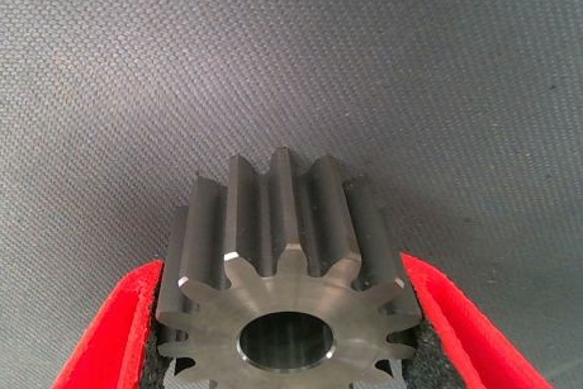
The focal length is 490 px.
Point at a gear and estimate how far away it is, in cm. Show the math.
Location: (287, 294)
Edge pixels: (166, 261), (417, 306)
Apparent span = sqrt((417 - 166)**2 + (306 - 261)**2) = 255 px
Actual span ~ 4.2 cm
Distance from the camera = focal length * actual span / apparent span = 490 * 4.2 / 255 = 8.1 cm
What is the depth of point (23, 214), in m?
0.09
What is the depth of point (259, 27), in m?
0.07
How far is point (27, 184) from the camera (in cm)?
9.0
